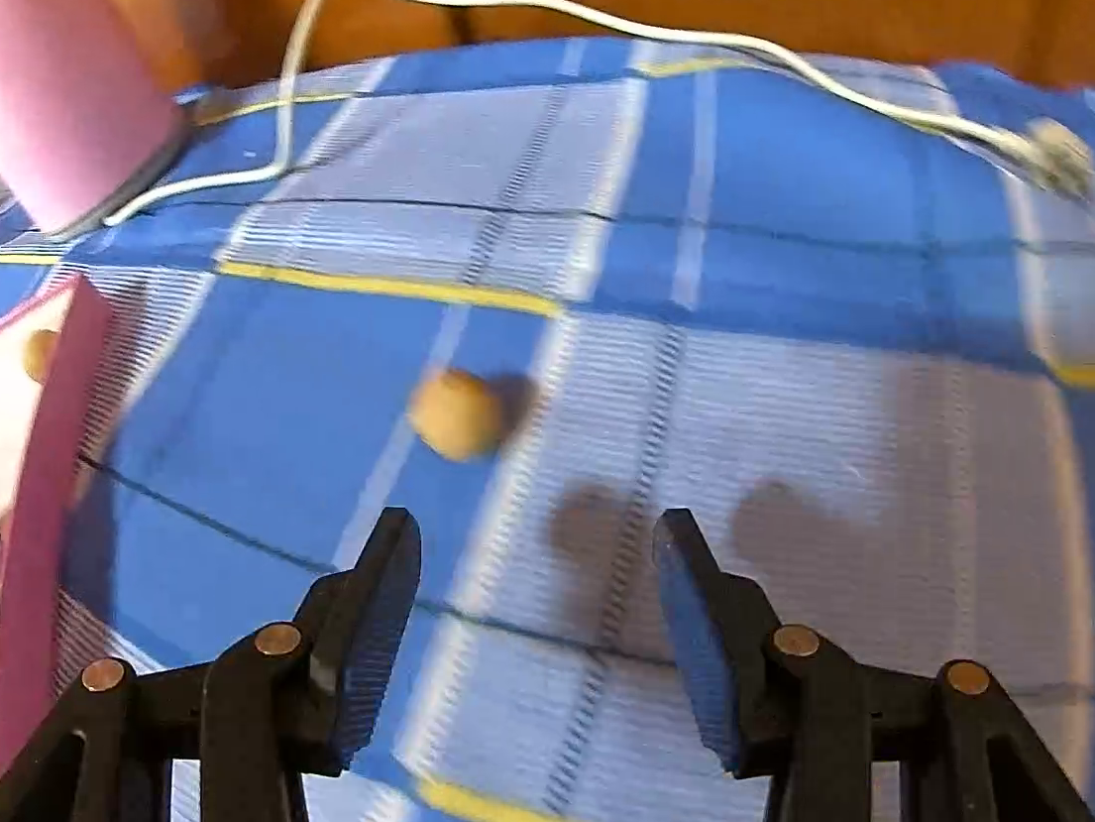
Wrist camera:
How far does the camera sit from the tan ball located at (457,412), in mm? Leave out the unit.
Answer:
168
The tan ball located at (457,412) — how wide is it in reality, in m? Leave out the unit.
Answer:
0.028
